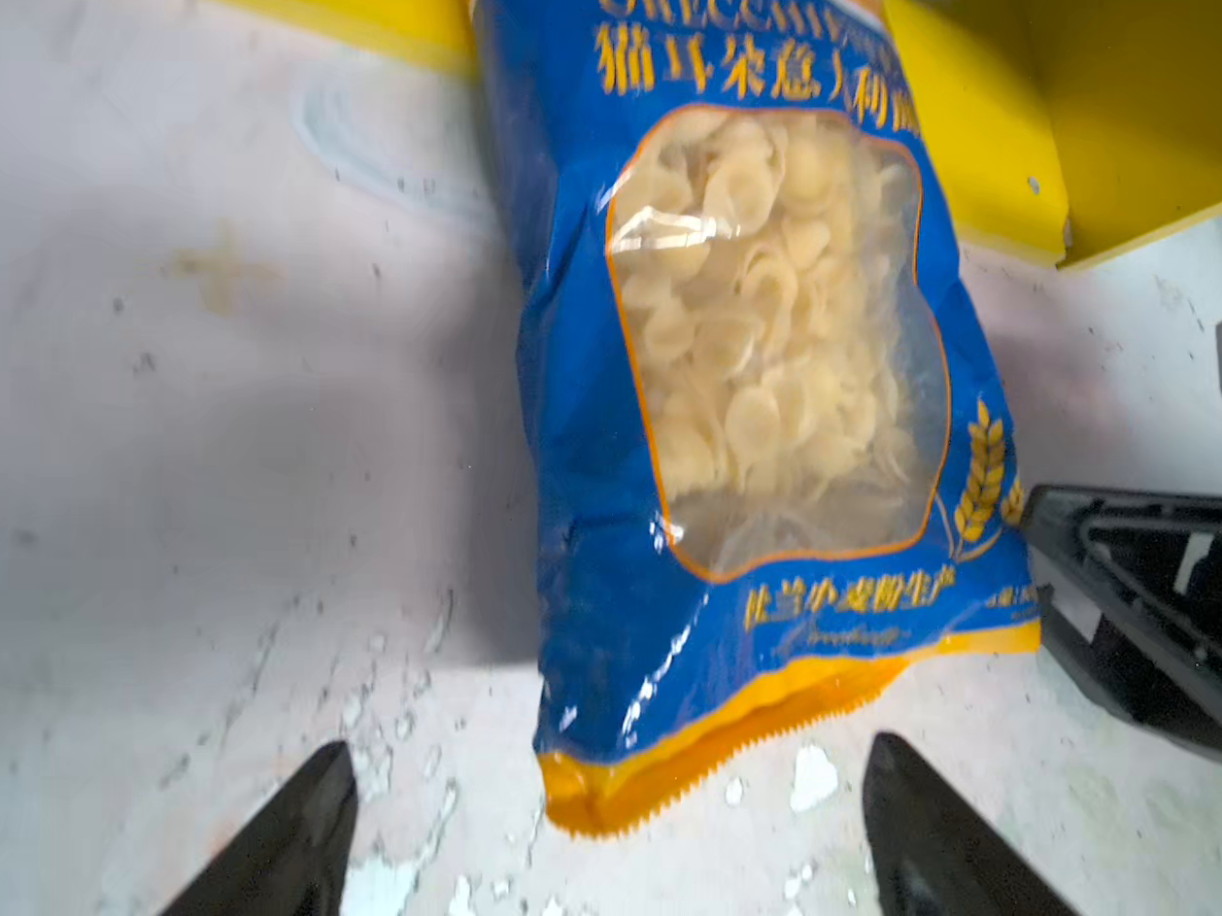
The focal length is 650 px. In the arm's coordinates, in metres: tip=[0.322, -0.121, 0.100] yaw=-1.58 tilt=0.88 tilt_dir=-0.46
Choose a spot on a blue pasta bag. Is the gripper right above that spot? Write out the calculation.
Blue pasta bag: at (763, 403)
Going straight down, the gripper lands at: (437, 695)
Offset right in the picture ≈ 0.071 m
Offset up in the picture ≈ 0.070 m
Picture right, in the arm's axes = (cos(yaw), sin(yaw)) = (cos(-1.58), sin(-1.58)) = (-0.009, -1.000)
Picture up, in the arm's axes = (-sin(yaw), cos(yaw)) = (1.000, -0.009)
Move = offset right * picture right + offset up * picture up = 0.071 * (-0.009, -1.000) + 0.070 * (1.000, -0.009) = (0.069, -0.072) m
New position = tip + move = (0.322, -0.121) + (0.069, -0.072) = (0.391, -0.193) m
Length of the move = sqrt(0.069^2 + (-0.072)^2) = 0.100 m
Lined up (within 0.02 m)? 0.100 >= 0.02, so no
